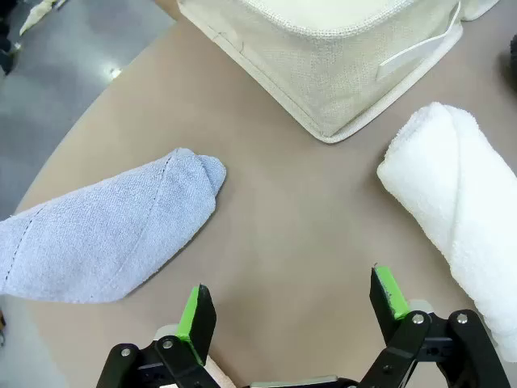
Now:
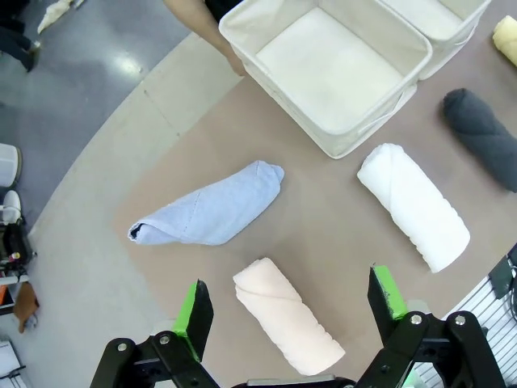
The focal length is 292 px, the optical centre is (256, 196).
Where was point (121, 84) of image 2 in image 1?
[94, 87]
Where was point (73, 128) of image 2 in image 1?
[42, 134]
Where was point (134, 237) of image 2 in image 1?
out of view
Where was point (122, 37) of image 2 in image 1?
[98, 37]
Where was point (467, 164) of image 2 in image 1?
out of view
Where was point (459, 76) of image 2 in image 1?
out of view
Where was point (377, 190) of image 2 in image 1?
[428, 205]
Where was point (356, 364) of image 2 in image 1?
out of view
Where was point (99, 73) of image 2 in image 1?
[72, 75]
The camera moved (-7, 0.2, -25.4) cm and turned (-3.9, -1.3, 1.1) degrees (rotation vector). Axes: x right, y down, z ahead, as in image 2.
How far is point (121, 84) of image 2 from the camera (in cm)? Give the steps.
Match in image 1: (94, 87)
Lens distortion: too large to triangulate
Depth by eye ~ 175.0 cm
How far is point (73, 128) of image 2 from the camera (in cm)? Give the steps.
Match in image 1: (42, 134)
Lens distortion: too large to triangulate
Depth by eye ~ 186.5 cm
